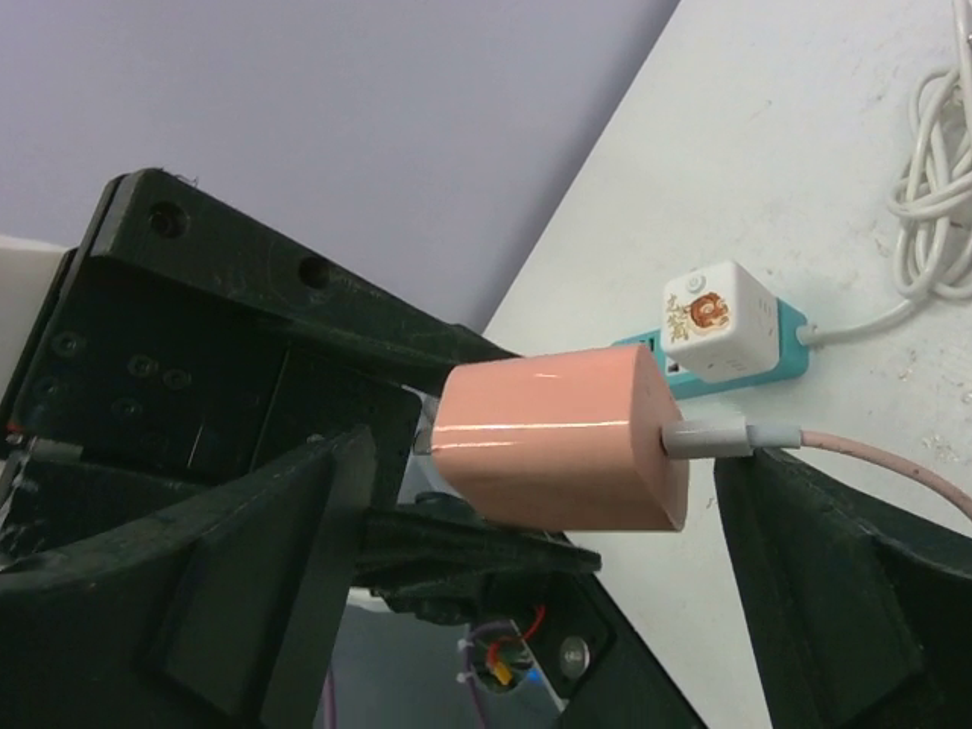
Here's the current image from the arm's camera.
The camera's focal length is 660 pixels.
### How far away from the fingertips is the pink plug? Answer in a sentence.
It's 3.0 cm.

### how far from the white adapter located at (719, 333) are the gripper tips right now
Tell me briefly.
Around 26.8 cm, I'd say.

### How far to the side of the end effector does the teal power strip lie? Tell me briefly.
About 16.2 cm to the right, I think.

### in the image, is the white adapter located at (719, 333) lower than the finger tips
No.

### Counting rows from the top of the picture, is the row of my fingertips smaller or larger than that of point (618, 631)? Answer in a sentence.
The row number is smaller for the fingertips.

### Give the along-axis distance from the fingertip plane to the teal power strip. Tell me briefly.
Looks like 19.9 cm.

